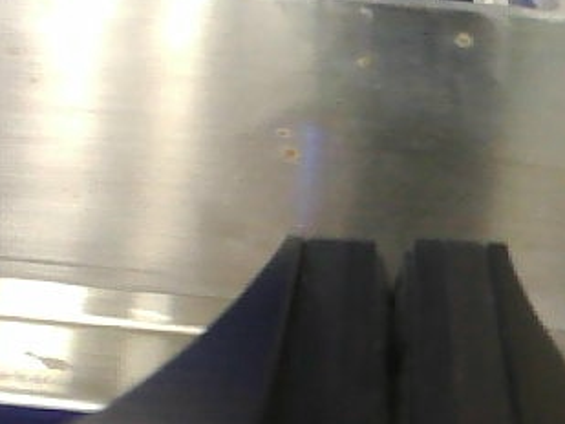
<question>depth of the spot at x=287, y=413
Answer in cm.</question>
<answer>Roughly 7.8 cm</answer>
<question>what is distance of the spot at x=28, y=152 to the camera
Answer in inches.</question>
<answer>Roughly 7.5 in</answer>
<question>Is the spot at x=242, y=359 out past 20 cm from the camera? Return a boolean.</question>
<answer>False</answer>
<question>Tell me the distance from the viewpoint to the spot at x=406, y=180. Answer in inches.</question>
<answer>Roughly 7.2 in</answer>
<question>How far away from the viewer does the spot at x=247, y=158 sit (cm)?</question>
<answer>Roughly 18.7 cm</answer>
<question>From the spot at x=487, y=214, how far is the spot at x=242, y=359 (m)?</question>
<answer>Roughly 0.112 m</answer>
